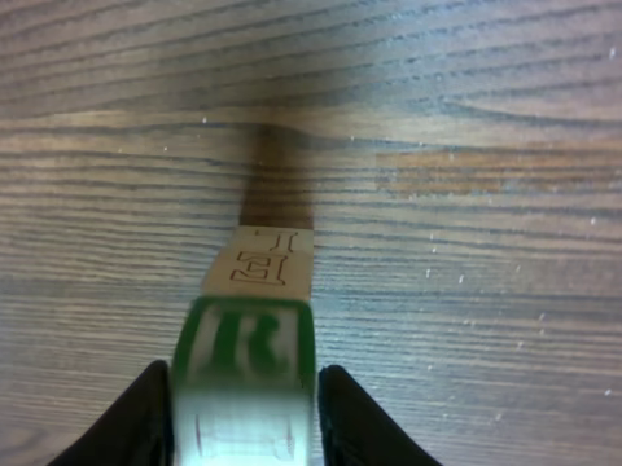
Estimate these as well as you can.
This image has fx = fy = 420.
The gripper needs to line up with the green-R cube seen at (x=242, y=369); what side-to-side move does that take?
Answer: Left by 0.1 inches.
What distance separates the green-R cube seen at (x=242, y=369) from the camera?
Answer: About 3.3 inches.
